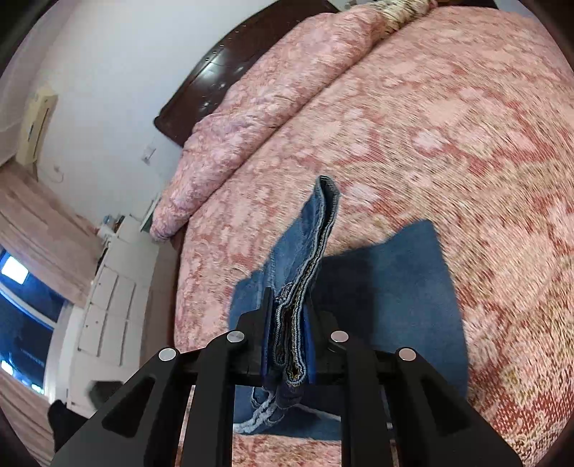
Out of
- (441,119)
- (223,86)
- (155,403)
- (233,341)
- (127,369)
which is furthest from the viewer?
(223,86)

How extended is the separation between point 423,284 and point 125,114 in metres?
2.233

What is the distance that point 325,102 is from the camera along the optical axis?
21.49 inches

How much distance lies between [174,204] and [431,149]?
0.942 m

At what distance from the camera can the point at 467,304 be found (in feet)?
0.451

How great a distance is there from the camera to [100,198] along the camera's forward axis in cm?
166.1

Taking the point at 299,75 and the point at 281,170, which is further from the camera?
the point at 299,75

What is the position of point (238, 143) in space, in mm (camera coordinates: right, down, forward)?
(-171, -347, 723)

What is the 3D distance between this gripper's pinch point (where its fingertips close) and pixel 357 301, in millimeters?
114

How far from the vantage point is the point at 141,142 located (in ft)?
4.980

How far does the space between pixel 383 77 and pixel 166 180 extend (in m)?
1.938

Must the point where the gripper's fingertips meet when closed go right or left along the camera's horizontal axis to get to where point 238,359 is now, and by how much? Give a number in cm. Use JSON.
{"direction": "left", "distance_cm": 1.8}

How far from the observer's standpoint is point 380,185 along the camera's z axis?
0.903 feet

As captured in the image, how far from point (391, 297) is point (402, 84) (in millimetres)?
450

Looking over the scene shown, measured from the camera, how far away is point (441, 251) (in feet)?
0.575

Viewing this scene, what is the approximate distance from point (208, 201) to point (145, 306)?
115.6cm

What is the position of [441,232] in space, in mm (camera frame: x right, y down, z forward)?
(158, -8, 185)

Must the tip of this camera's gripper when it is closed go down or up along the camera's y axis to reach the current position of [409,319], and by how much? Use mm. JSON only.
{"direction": "down", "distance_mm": 35}

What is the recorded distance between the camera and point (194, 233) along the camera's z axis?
723 mm

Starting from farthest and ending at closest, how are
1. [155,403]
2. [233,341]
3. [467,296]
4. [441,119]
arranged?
[441,119] > [467,296] > [233,341] > [155,403]

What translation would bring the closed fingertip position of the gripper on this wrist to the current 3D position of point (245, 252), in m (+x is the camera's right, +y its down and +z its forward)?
(-0.079, -0.013, 0.298)

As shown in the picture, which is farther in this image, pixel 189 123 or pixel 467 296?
pixel 189 123

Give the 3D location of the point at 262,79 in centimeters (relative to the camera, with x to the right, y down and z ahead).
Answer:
(-13.7, -94.1, 103.8)

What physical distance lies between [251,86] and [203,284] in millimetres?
1182

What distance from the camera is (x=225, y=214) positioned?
2.010ft

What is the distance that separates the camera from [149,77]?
3.930 feet

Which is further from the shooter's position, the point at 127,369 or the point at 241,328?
the point at 127,369
